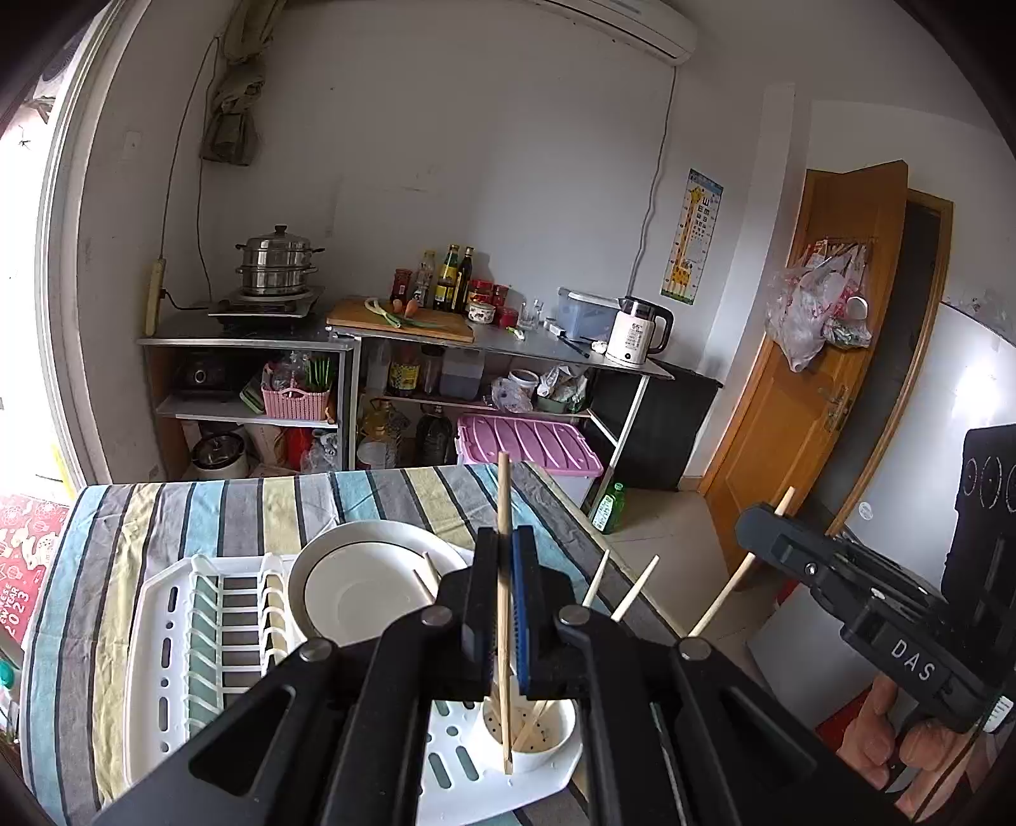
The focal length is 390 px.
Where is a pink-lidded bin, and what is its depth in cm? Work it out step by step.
Pixel: (526, 445)
Edge pixels: (458, 423), (600, 474)
Apparent span = √((600 - 458)² + (474 - 423)²) = 151 px
Real span ≈ 57.9 cm
Distance = focal length · real span / apparent span = 390 · 57.9 / 151 = 149.5 cm
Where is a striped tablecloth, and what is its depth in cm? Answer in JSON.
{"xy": [253, 501], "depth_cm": 41.2}
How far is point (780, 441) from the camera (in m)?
1.423
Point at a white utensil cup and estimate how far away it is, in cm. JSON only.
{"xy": [535, 742], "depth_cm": 20.8}
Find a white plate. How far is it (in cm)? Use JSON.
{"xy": [361, 591], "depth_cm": 30.6}
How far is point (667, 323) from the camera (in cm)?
127.8
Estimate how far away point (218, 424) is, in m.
1.189
